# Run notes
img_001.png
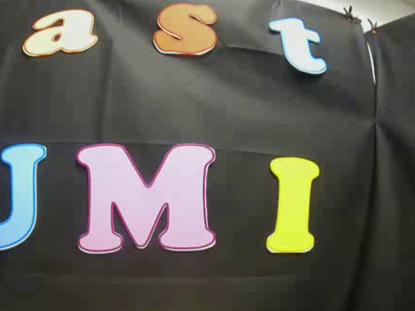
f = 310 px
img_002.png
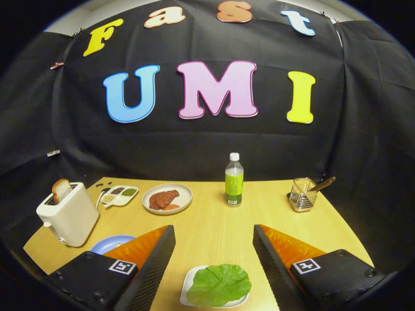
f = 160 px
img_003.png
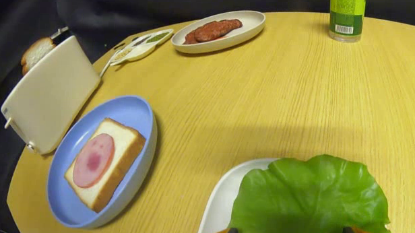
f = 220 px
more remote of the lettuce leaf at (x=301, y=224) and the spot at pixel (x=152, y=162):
the spot at pixel (x=152, y=162)
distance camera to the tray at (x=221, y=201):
0.176 m
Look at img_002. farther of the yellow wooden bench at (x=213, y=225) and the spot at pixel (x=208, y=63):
the spot at pixel (x=208, y=63)
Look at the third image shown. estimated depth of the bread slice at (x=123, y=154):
0.238 m
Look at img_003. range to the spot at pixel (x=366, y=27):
0.361 m
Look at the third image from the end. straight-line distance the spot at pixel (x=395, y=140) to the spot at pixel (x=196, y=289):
0.904 m
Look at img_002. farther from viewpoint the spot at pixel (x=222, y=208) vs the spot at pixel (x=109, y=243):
the spot at pixel (x=222, y=208)
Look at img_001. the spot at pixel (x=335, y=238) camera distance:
0.906 m
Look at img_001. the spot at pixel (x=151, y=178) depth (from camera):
0.805 m
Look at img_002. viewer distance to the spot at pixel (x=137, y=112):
0.729 m
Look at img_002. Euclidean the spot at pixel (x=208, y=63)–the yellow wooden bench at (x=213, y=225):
0.759 m
